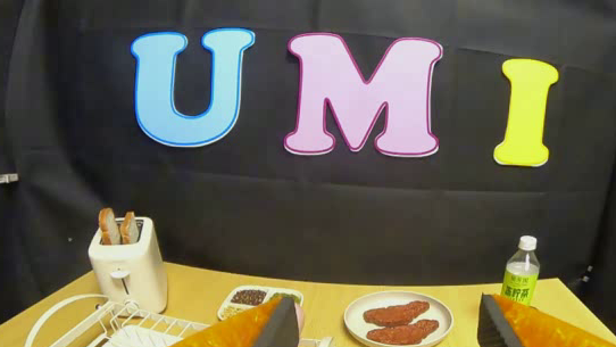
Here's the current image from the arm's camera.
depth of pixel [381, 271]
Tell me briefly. In this image, the depth of pixel [381, 271] is roughly 85.5cm.
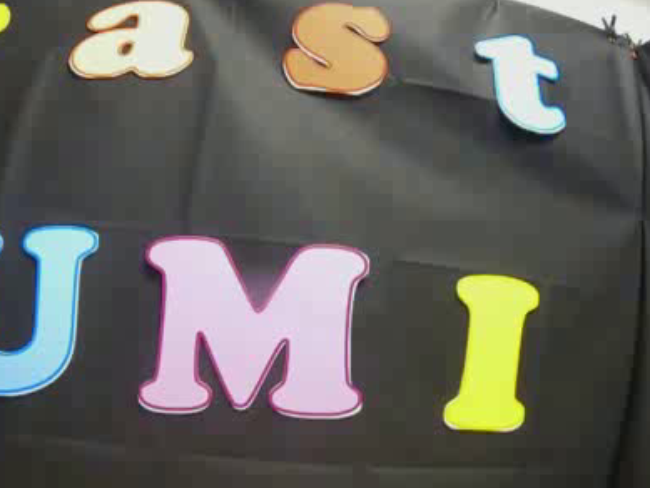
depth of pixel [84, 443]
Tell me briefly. In this image, the depth of pixel [84, 443] is roughly 71.8cm.
